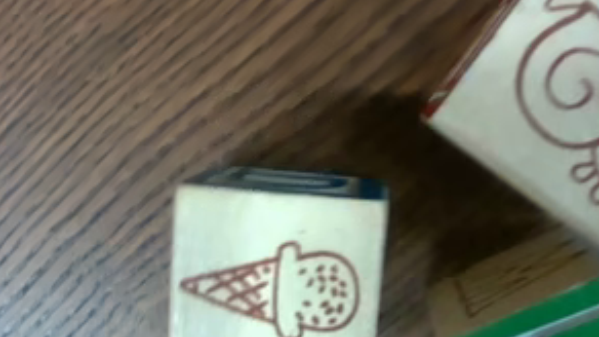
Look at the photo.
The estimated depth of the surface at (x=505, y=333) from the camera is 0.090 m.
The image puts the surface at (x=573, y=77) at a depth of 0.085 m.
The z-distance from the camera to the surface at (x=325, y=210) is 0.089 m.
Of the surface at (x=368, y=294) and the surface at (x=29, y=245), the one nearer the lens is the surface at (x=368, y=294).
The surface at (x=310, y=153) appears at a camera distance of 0.120 m.
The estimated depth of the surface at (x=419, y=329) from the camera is 0.121 m.
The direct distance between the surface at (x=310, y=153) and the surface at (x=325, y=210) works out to 0.032 m.
